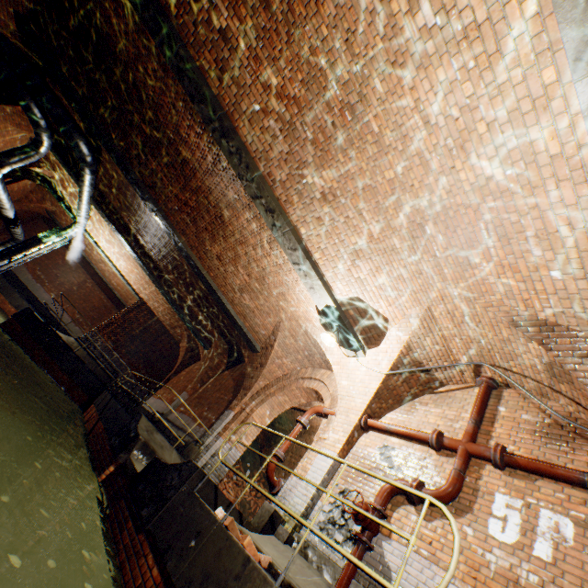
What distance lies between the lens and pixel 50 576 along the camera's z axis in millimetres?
4609

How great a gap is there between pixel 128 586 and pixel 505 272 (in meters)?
6.60

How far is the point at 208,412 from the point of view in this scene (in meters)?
11.6

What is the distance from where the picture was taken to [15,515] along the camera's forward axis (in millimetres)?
7371

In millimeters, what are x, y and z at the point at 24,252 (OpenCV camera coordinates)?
(-13629, -2113, 14859)

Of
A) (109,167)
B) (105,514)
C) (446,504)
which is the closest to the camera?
(446,504)

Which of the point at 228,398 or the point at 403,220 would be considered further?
the point at 228,398

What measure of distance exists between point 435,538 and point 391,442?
1.83 m

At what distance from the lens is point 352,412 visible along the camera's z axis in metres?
6.86

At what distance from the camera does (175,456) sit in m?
8.53

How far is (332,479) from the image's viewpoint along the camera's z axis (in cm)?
605

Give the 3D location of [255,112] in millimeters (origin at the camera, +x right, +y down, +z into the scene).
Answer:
(-698, -3320, 5379)

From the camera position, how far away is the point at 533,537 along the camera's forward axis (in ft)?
12.3

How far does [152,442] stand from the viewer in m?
7.92

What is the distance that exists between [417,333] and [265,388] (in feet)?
20.5

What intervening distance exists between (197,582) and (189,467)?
195 cm

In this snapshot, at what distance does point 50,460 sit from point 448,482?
38.7ft

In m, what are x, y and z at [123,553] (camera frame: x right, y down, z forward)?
(-2.41, 3.68, 4.16)

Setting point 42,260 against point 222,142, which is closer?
point 222,142

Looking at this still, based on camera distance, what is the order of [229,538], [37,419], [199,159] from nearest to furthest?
[229,538] → [199,159] → [37,419]

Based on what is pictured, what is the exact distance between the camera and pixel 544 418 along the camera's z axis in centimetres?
486

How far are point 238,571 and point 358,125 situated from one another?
5.88 metres
